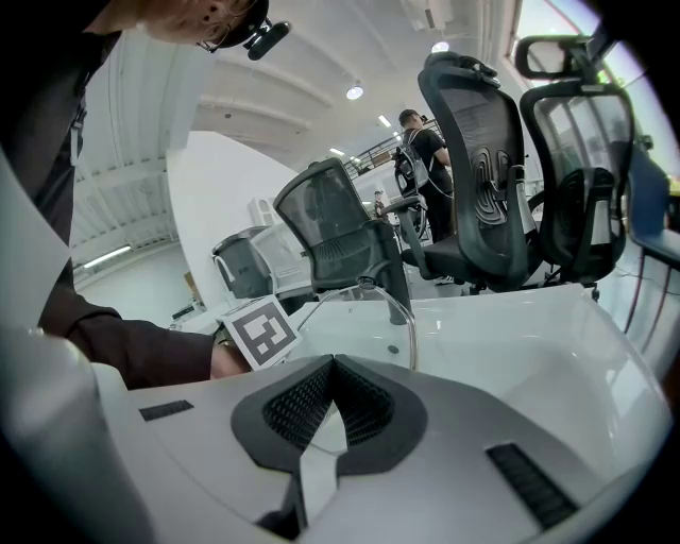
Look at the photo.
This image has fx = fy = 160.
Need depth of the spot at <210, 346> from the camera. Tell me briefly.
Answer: Close to 13.2 centimeters.
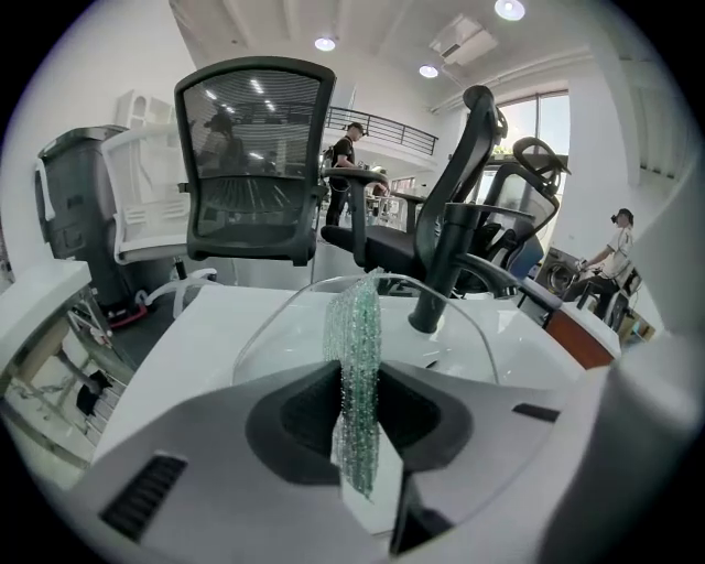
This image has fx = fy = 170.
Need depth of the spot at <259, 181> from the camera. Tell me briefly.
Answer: Close to 43.8 centimeters.
